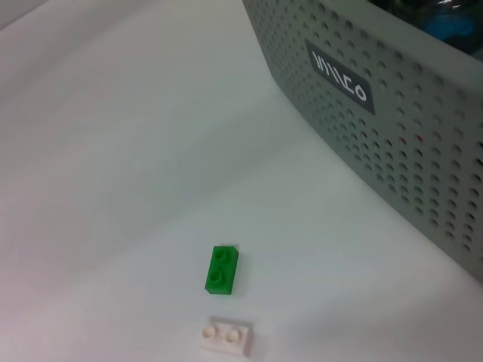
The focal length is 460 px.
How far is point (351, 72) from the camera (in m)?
0.218
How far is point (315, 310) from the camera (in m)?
0.277
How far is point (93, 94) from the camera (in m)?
0.482
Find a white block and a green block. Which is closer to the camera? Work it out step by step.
White block: at (225, 337), depth ≈ 27.5 cm
Green block: at (222, 269), depth ≈ 30.3 cm
Comparison: 27.5 < 30.3
Closer: white block
